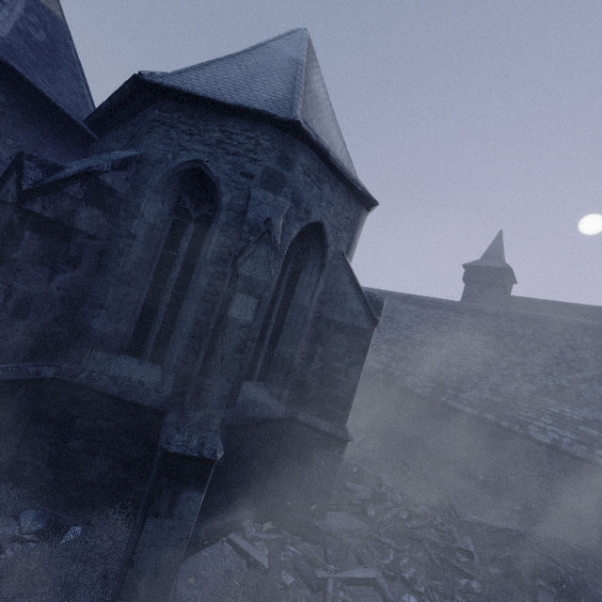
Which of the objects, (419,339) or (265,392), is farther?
(419,339)

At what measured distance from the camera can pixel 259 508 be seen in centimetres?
638

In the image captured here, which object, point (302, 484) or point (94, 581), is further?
point (302, 484)

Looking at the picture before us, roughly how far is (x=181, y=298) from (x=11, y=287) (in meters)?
2.26

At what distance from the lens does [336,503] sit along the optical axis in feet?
23.9

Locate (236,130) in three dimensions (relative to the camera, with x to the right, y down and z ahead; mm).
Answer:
(-1120, -2969, 5234)

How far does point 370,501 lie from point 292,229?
734cm

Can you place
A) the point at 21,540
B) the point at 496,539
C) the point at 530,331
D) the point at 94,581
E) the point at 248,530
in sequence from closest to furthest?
the point at 94,581
the point at 21,540
the point at 248,530
the point at 496,539
the point at 530,331

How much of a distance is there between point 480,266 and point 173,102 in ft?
105

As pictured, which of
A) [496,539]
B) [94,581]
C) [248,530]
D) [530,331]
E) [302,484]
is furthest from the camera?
[530,331]

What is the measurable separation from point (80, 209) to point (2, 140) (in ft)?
12.4

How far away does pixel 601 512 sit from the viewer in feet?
32.6

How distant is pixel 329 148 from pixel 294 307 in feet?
11.1

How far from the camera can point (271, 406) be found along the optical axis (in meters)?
6.20

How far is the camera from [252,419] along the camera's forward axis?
5617 mm

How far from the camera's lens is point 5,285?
4.07 metres

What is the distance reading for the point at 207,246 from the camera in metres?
5.22

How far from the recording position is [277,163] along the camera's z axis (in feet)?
17.3

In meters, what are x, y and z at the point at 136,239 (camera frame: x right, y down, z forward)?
(-2.84, -1.06, 5.20)

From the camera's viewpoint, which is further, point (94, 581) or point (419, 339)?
point (419, 339)

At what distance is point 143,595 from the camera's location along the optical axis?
3730 mm

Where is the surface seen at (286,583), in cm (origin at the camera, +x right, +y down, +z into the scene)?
(-24, 462, 492)

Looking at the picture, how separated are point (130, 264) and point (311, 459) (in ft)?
17.2
